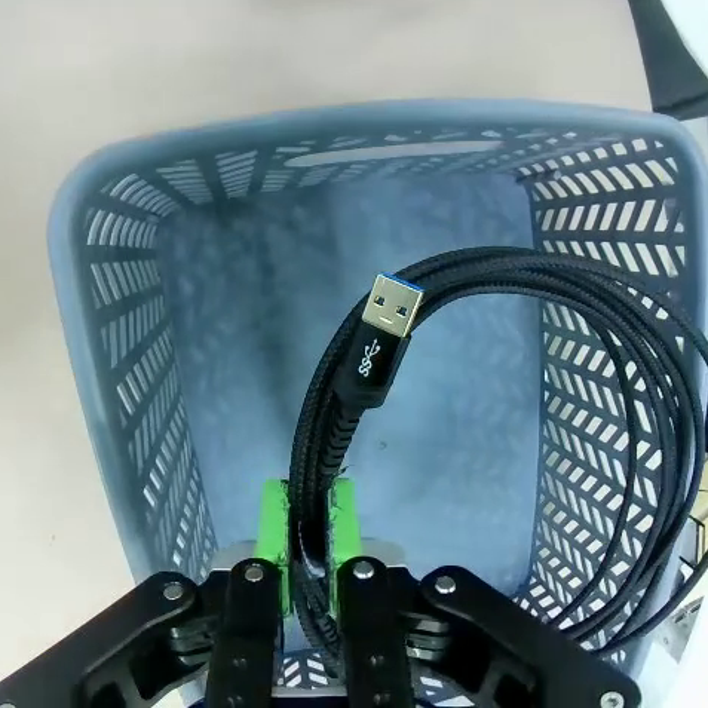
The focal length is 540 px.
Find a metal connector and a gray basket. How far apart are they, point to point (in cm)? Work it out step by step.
Metal connector: pixel (395, 300), depth ~ 12.6 cm
Gray basket: pixel (214, 248), depth ~ 25.5 cm
Offset in the image plane ~ 7.6 cm
Depth offset = 25.5 - 12.6 = 12.9 cm
Straight-line distance = sqrt(offset in the image plane**2 + depth offset**2) = sqrt(7.6**2 + 12.9**2) = 15.0 cm
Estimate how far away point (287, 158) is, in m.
0.16
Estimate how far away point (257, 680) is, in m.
0.07
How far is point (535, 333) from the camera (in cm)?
28.8
